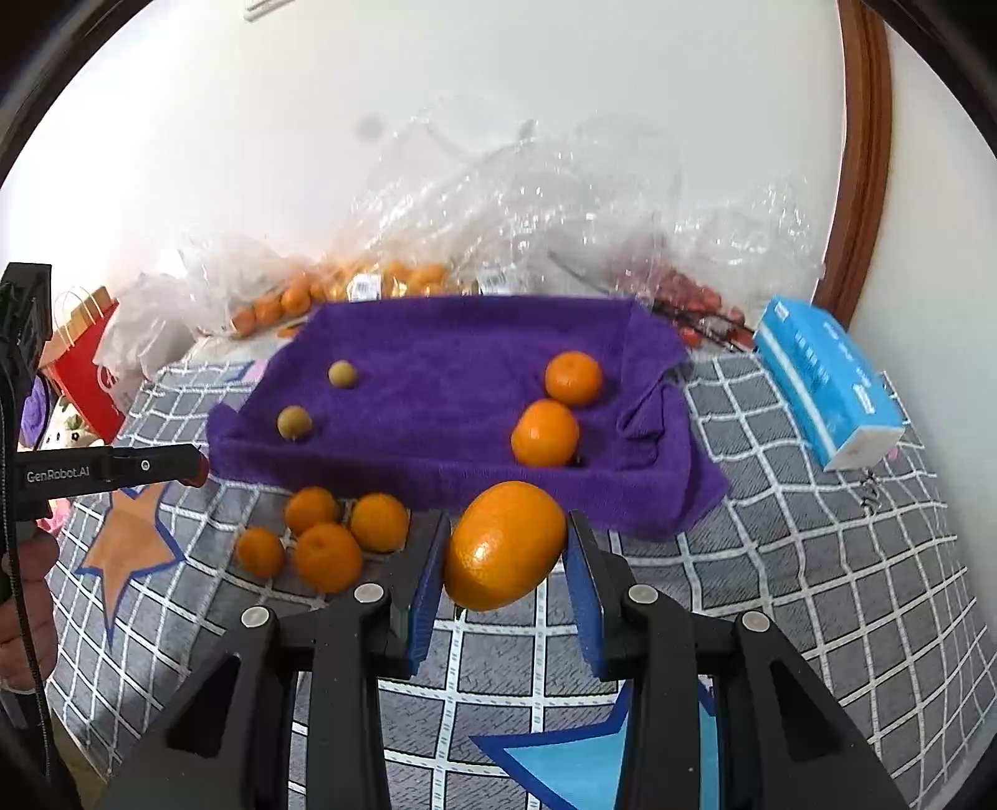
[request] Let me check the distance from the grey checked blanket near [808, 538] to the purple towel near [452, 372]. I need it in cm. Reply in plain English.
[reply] About 30.1 cm.
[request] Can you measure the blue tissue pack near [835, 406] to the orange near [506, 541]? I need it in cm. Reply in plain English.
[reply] Roughly 26.6 cm.
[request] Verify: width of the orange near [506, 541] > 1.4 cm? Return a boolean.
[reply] True
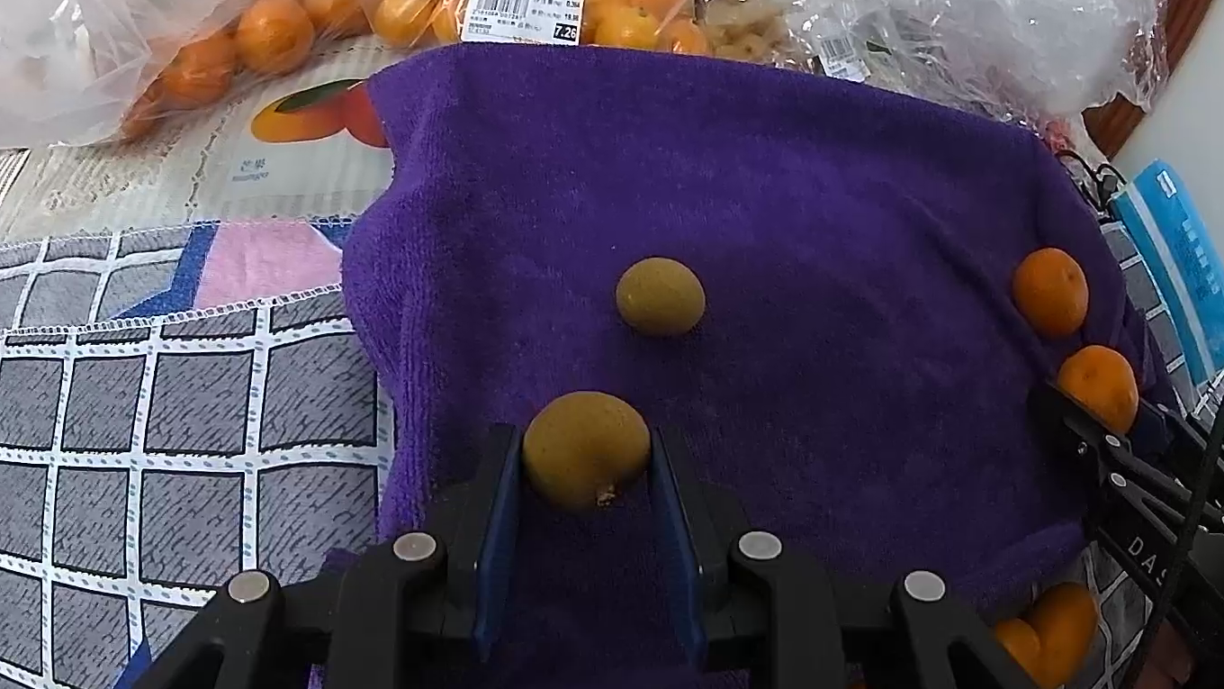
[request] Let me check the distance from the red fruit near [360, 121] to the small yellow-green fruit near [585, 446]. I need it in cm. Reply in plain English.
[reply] About 17.4 cm.
